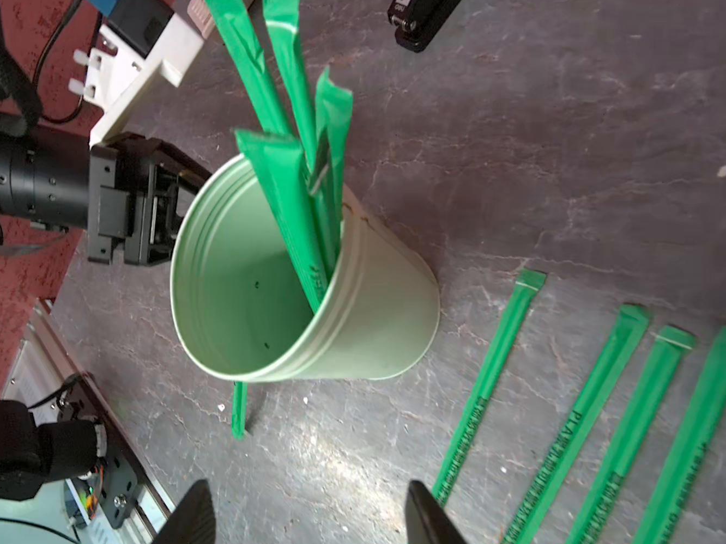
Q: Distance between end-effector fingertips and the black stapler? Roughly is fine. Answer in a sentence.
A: The straight-line distance between the gripper tips and the black stapler is 0.34m.
